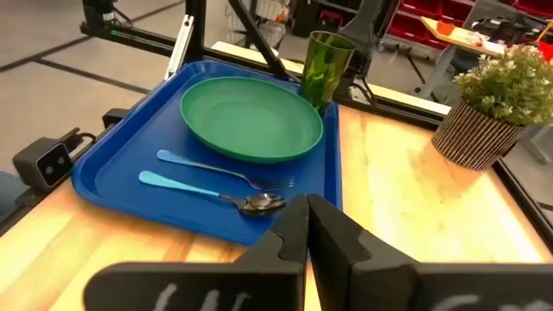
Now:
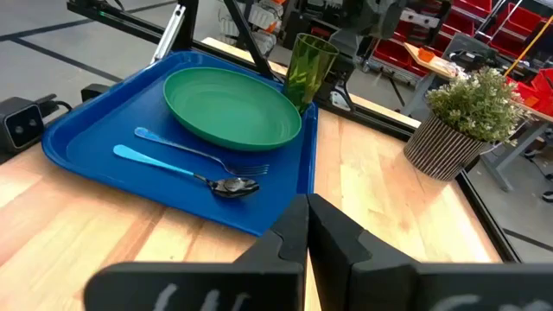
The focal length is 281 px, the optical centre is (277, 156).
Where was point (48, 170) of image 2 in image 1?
[80, 206]
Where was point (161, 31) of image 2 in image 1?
[172, 43]
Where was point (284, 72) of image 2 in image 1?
[300, 71]
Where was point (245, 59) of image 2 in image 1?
[258, 60]
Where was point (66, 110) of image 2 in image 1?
[90, 140]
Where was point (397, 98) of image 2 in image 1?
[416, 75]
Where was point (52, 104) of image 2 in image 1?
[76, 137]
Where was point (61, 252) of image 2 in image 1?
hidden
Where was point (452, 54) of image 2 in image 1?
[474, 23]
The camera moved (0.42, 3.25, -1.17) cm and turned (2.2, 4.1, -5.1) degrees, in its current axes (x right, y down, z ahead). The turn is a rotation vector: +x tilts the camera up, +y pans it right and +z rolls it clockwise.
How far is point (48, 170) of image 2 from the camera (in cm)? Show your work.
Same point in image 1: (80, 206)
Lens distortion: small
With the camera's turn undone = (80, 206) rotated by (-2.2, -4.1, 5.1) degrees = (42, 201)
Parallax in y = 201 - 170 = 31 px
Pixels from centre = 201 - 156 = 45 px
Depth = (focal length * move down - pixels from centre * move ahead) / parallax = (281 * 3.25 - 45 * (-1.17)) / 31 = (913.25 - (-52.65)) / 31 = 965.9 / 31 = 31.2 cm
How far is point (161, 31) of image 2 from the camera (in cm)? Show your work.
Same point in image 1: (172, 43)
Lens distortion: small
With the camera's turn undone = (172, 43) rotated by (-2.2, -4.1, 5.1) degrees = (161, 42)
Parallax in y = 42 - 31 = 11 px
Pixels from centre = 42 - 156 = -114 px
Depth = (focal length * move down - pixels from centre * move ahead) / parallax = (281 * 3.25 - (-114) * (-1.17)) / 11 = (913.25 - 133.38) / 11 = 779.87 / 11 = 70.9 cm
